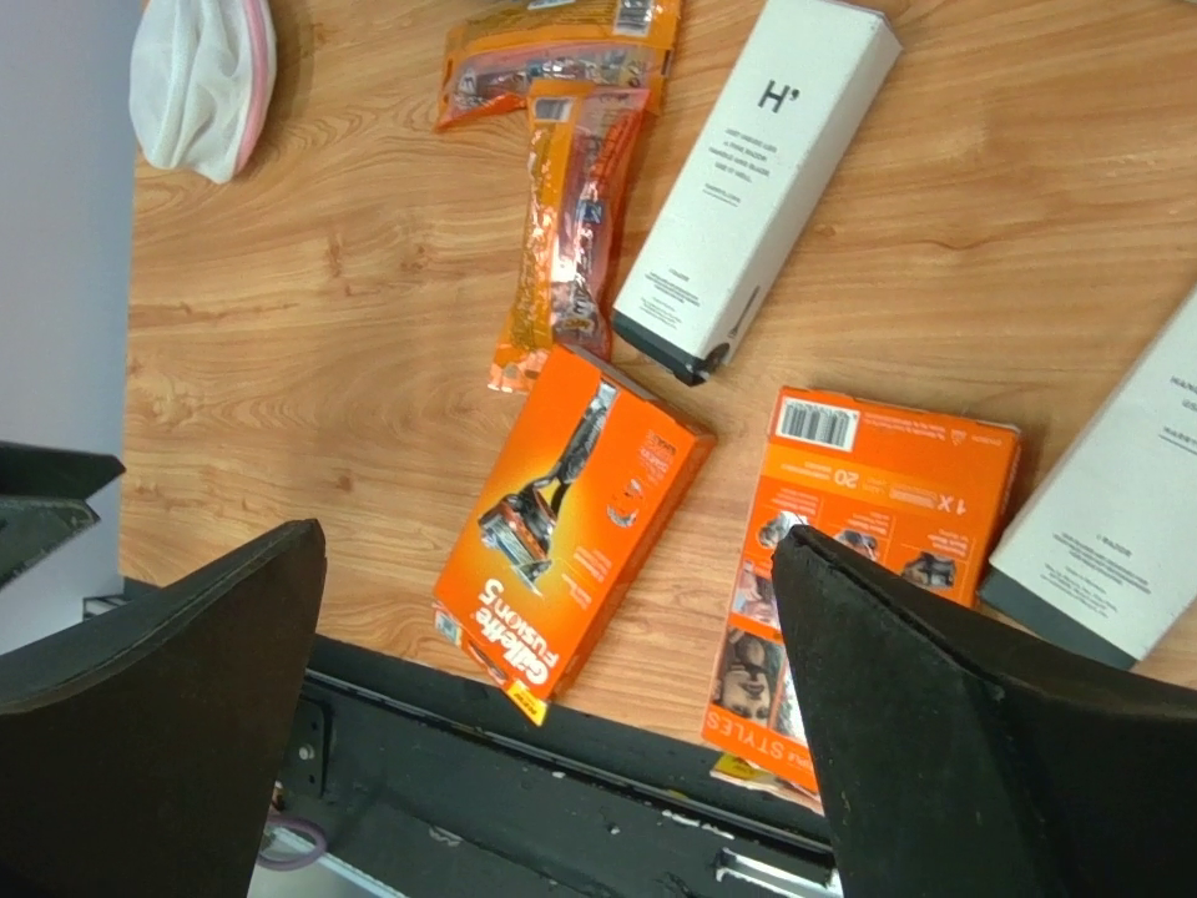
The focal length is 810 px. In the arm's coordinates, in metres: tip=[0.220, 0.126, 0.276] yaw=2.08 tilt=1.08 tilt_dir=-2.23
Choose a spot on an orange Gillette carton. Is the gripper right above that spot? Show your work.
Orange Gillette carton: pixel (602, 453)
Going straight down, the gripper lands at: (884, 511)
Offset right in the image ~ -0.141 m
Offset up in the image ~ 0.029 m
Image right, in the arm's axes = (cos(yaw), sin(yaw)) = (cos(2.08), sin(2.08)) = (-0.487, 0.873)
Image up, in the arm's axes = (-sin(yaw), cos(yaw)) = (-0.873, -0.487)
Move = offset right * image right + offset up * image up = -0.141 * (-0.487, 0.873) + 0.029 * (-0.873, -0.487) = (0.043, -0.137) m
Target = tip + move = (0.220, 0.126) + (0.043, -0.137) = (0.263, -0.011) m
Distance to move = sqrt(0.043**2 + (-0.137)**2) = 0.144 m
Lined up (within 0.02 m)? 0.144 >= 0.02, so no
